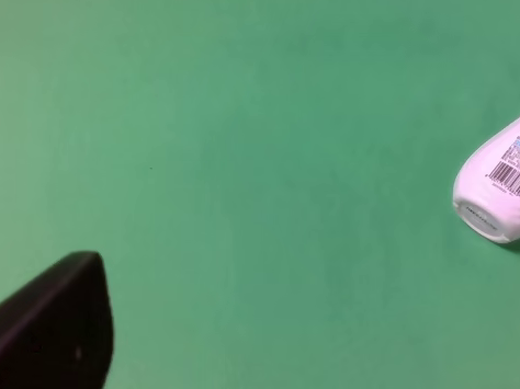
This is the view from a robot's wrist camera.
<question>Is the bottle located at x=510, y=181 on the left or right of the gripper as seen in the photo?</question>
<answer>right</answer>
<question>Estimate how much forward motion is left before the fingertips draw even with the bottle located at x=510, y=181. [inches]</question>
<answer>7.8</answer>
